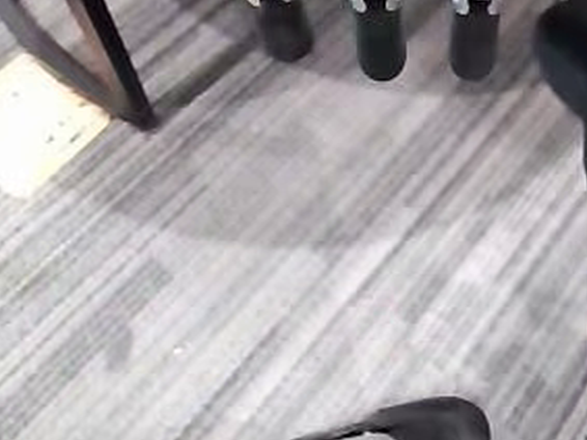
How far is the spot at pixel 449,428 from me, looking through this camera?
About 52.6 centimetres from the camera.
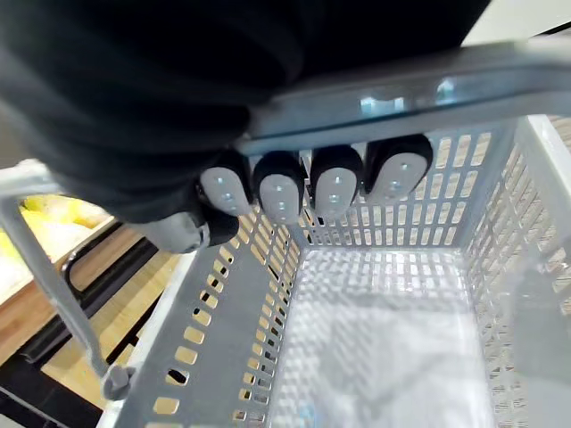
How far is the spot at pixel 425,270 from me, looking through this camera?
About 33.5 centimetres from the camera.
